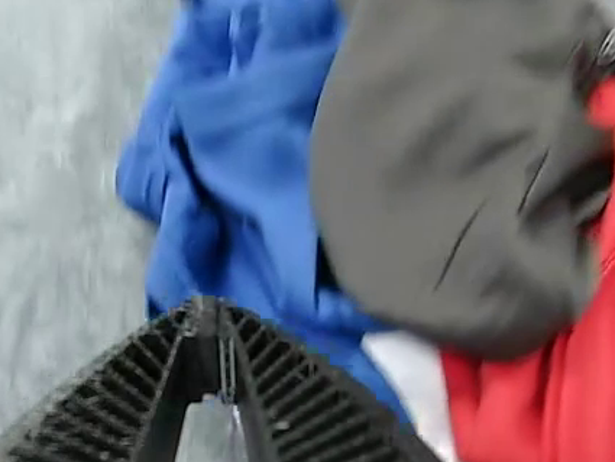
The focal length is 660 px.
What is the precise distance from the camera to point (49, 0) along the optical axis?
365mm

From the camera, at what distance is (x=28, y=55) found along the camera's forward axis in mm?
335

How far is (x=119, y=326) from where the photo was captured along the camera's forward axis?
240 millimetres

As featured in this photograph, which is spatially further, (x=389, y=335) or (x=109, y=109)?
(x=109, y=109)

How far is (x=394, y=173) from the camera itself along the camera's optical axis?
197 mm

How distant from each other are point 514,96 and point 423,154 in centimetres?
3.5

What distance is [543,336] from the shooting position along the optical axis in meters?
0.178

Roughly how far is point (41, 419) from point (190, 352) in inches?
1.24

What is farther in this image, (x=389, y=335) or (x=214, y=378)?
(x=389, y=335)

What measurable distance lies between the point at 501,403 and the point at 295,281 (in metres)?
0.064

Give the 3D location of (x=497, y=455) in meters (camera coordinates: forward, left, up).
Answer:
(0.179, -0.049, -0.058)

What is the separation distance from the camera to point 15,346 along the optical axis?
232 millimetres

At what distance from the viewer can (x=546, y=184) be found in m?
0.189

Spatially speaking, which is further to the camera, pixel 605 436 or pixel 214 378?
pixel 605 436

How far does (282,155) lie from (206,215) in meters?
0.032

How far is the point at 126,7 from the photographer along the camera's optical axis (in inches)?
14.38

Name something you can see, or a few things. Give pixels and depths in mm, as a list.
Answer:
- dark shirt (449, 157): 197 mm
- blue shirt (233, 157): 219 mm

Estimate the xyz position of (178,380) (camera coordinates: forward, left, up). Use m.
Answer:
(0.112, 0.022, -0.026)
